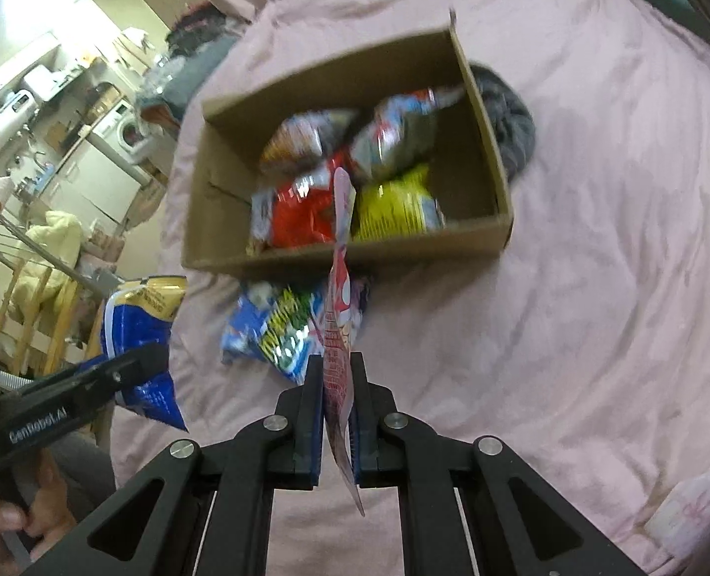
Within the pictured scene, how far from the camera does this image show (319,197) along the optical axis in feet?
0.816

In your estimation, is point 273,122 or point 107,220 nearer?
point 273,122

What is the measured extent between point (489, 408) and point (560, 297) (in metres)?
0.100

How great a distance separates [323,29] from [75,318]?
209.9 cm

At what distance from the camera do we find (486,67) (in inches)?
10.75

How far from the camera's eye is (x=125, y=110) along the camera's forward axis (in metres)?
1.831

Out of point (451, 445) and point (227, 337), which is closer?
point (451, 445)

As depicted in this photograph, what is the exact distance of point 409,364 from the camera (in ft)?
0.737

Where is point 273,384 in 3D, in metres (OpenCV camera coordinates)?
(-0.071, 0.086, 0.254)

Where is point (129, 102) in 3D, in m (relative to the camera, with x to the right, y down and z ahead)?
(-2.068, -1.747, 1.861)

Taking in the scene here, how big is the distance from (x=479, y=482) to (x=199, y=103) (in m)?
0.648

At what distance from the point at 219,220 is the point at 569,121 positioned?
0.417 meters

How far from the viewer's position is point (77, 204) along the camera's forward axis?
152.2cm

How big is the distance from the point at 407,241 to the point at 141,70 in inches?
125.44

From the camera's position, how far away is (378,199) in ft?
0.767

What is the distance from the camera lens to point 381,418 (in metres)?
0.078

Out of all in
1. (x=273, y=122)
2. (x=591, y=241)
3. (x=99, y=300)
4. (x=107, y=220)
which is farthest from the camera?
(x=107, y=220)

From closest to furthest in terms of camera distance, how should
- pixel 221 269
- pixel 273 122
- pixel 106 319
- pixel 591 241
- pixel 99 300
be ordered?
1. pixel 106 319
2. pixel 591 241
3. pixel 221 269
4. pixel 273 122
5. pixel 99 300

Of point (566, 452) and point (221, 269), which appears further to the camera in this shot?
point (221, 269)

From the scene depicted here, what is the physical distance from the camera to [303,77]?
9.37 inches

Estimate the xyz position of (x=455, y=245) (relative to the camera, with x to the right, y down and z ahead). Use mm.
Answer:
(72, -30, 210)

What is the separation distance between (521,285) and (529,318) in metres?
0.029

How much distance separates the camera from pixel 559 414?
0.157 metres
